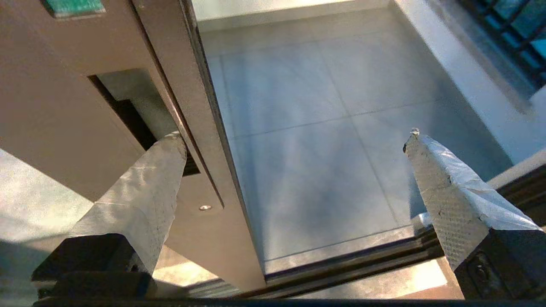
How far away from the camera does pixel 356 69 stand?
61.32 inches

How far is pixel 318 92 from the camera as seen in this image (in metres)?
1.491

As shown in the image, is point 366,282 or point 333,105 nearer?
point 366,282

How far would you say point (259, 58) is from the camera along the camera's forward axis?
160.3 cm

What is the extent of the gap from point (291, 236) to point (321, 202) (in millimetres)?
200

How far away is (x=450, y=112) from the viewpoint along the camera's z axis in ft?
4.592

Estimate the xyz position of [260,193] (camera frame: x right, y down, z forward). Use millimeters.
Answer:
(-49, 163, 1239)

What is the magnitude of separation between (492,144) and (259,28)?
142.3 centimetres

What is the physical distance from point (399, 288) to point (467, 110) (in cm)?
97.0

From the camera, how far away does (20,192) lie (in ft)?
4.118

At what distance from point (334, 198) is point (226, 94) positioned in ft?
2.569

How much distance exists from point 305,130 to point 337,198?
1.229 ft

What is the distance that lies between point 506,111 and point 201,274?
1464mm

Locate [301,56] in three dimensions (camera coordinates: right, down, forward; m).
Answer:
(0.176, -0.586, 1.609)

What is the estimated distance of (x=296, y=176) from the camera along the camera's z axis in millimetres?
1271

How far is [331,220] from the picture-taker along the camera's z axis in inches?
46.39

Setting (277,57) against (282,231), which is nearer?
(282,231)

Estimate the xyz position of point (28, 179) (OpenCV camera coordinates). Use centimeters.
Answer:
(-113.6, 10.4, 127.8)

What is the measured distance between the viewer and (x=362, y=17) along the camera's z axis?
5.775ft

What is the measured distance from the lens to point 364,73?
1543 mm
